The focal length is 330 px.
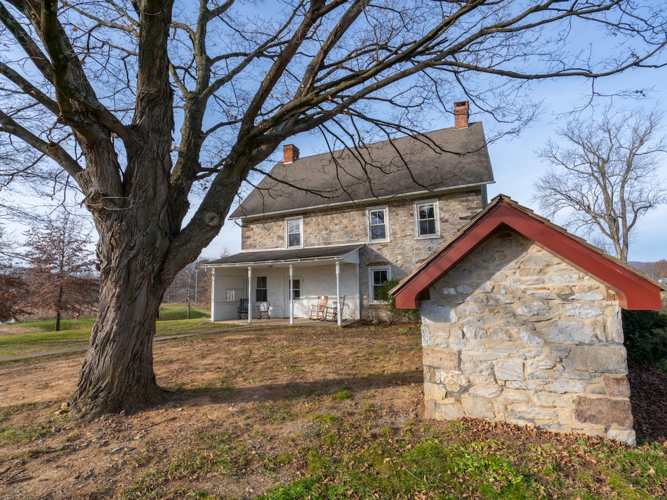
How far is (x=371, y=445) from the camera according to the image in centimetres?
374

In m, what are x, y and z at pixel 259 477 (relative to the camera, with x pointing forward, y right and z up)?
(3.19, -0.71, -2.18)

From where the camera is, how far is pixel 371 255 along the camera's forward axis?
15.1 meters

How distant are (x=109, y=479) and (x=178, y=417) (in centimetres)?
141

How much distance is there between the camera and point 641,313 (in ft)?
24.2

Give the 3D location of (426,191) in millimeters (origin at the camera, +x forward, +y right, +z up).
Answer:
(14008, 3919, 2448)

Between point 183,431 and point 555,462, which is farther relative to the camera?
point 183,431

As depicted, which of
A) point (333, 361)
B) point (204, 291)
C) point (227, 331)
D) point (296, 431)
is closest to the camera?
point (296, 431)

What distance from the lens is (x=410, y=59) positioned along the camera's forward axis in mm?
4989

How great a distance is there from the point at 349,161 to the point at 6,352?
49.6 feet

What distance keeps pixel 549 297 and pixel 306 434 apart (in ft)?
10.9

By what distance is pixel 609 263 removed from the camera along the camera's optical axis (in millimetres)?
3554

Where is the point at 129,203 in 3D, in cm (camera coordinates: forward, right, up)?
(457, -278, 63)

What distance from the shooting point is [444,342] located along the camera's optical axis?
4.27 meters

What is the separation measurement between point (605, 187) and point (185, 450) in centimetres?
3052

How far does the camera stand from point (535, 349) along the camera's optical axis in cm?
388

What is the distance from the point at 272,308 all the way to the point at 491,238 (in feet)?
47.5

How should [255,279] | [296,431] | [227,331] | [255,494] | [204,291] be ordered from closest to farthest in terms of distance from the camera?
1. [255,494]
2. [296,431]
3. [227,331]
4. [255,279]
5. [204,291]

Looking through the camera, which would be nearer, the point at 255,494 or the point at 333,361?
the point at 255,494

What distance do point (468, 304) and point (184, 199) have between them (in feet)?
14.6

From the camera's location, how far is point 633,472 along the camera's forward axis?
10.3ft

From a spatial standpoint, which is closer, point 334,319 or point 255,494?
point 255,494

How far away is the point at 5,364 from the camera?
27.3 ft
